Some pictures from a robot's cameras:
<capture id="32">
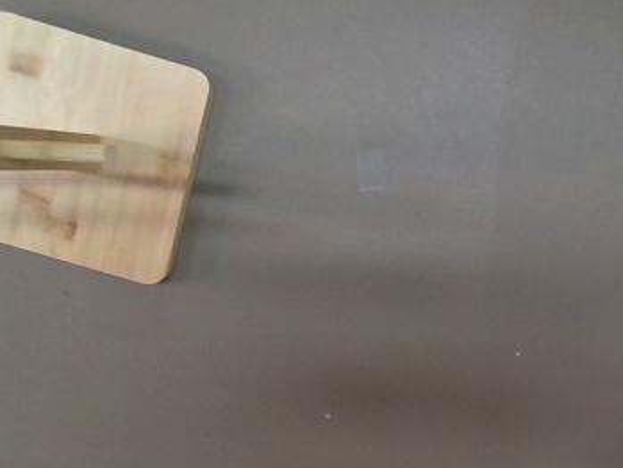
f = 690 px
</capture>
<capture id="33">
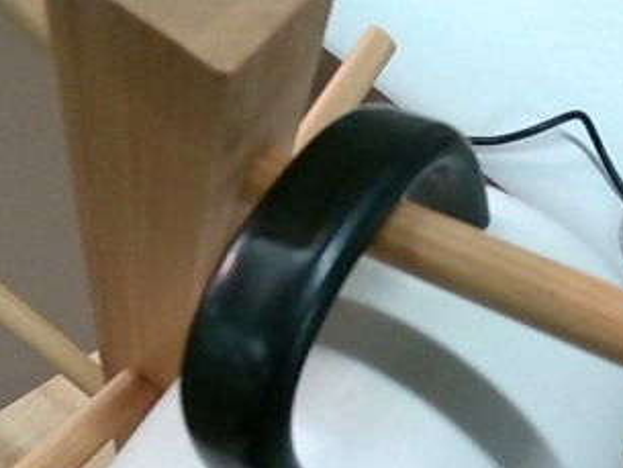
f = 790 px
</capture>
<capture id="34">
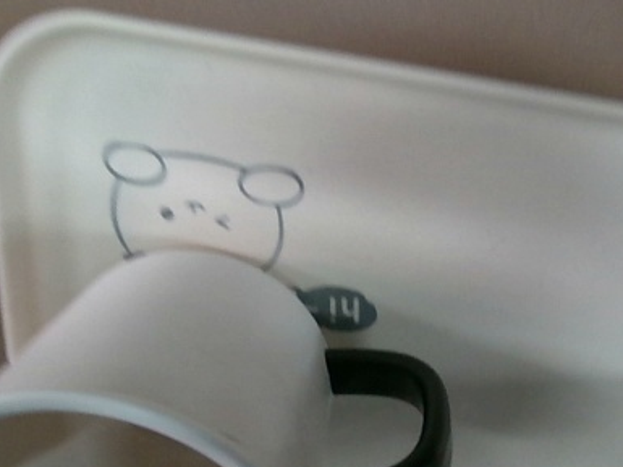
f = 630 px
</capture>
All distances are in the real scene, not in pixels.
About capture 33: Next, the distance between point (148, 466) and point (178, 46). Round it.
0.06 metres

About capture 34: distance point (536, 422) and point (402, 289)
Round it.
0.07 metres

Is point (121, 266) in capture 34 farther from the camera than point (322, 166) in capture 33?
yes

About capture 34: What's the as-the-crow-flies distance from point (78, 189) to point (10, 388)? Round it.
0.09 metres

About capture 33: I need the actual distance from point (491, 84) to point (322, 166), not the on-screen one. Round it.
0.50 metres

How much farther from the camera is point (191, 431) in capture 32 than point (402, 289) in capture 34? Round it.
0.35 metres

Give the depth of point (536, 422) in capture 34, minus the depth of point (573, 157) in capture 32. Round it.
-0.28 metres

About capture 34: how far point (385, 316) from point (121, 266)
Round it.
0.09 metres

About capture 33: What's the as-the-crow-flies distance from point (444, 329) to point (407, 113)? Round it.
0.03 metres

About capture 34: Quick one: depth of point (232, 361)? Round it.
0.15 metres

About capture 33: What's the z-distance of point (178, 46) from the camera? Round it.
0.09 metres

